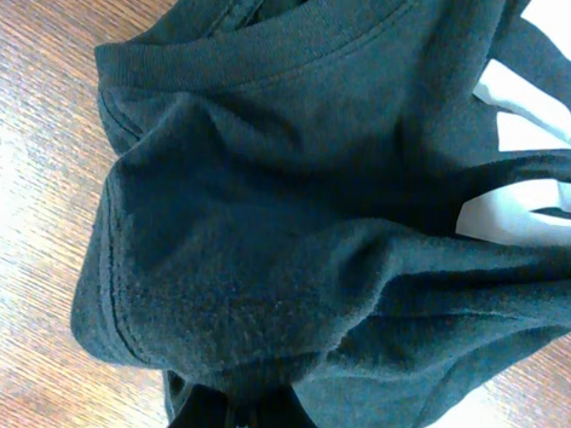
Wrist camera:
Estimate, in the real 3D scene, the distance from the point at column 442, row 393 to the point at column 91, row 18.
22.6cm
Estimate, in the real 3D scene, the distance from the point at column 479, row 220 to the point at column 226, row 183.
11.1cm
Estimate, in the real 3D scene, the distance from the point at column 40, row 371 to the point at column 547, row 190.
24.2cm
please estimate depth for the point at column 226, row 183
14.9cm
